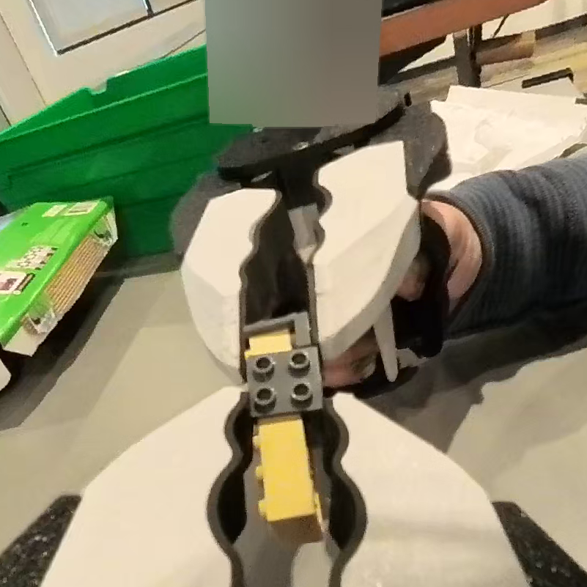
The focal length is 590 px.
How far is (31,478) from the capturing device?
1.039 feet

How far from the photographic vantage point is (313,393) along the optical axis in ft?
0.411

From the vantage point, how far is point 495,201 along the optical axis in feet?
0.909

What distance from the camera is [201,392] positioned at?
1.137 ft

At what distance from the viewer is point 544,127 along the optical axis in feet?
1.603

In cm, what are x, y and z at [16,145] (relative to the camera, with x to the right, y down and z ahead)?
(-24.2, -11.3, 55.5)

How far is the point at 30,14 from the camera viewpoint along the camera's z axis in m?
4.150

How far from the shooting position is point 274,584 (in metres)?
0.207

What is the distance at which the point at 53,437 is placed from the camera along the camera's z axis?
35.0cm

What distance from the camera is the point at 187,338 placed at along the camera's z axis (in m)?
0.413

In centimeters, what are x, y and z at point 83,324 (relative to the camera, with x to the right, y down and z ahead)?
(-17.6, 3.5, 49.3)
